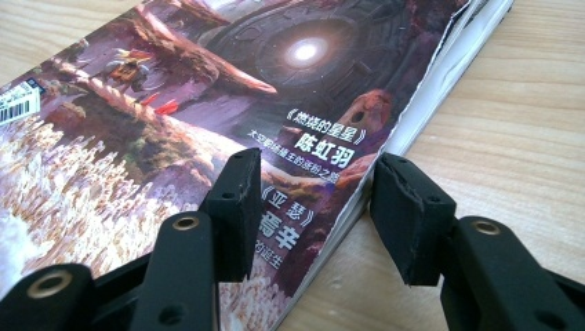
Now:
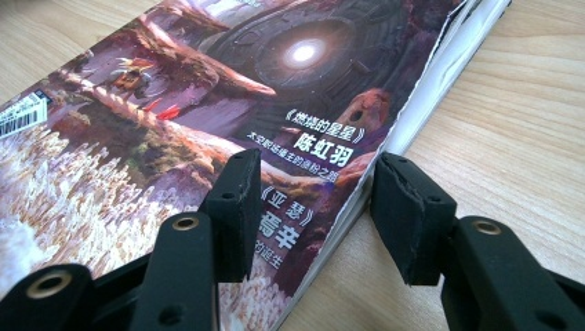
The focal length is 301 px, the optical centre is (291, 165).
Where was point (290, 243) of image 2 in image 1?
moved
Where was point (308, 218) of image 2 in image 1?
moved
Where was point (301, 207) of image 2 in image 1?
moved
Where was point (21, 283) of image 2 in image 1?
on the gripper
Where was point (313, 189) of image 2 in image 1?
moved
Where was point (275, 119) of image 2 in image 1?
moved
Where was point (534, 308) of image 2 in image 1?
on the gripper
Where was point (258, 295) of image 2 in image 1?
moved
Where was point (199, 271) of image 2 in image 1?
on the gripper
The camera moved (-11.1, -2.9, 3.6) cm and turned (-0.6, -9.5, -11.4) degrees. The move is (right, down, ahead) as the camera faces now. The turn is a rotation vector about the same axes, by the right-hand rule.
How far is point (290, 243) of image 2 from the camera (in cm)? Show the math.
Same point in image 1: it moved, so can't triangulate
Estimated depth ≈ 8.7 cm
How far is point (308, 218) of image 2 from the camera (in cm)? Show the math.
Same point in image 1: it moved, so can't triangulate
Estimated depth ≈ 9.0 cm
